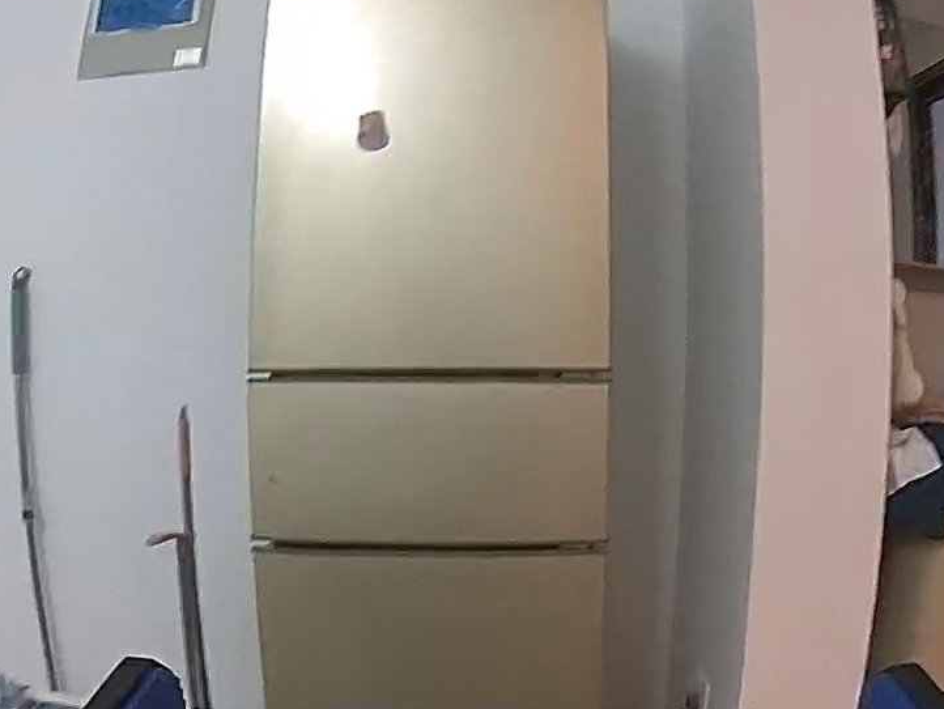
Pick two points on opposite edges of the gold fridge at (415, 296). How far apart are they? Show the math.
Real size: about 51.1 cm
Endpoints: (253, 294), (609, 300)
Size in the image = sqrt((609 - 253)^2 + (300 - 294)^2) = 356 px
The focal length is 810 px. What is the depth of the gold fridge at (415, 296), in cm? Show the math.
Depth = focal length * real size / size in the image = 810 * 51.1 / 356 = 116.3 cm
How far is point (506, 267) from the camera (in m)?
1.122
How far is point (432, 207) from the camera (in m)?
1.109
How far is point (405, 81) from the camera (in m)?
1.092
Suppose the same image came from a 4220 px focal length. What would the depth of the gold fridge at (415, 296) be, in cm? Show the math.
Depth = focal length * real size / size in the image = 4220 * 51.1 / 356 = 605.7 cm
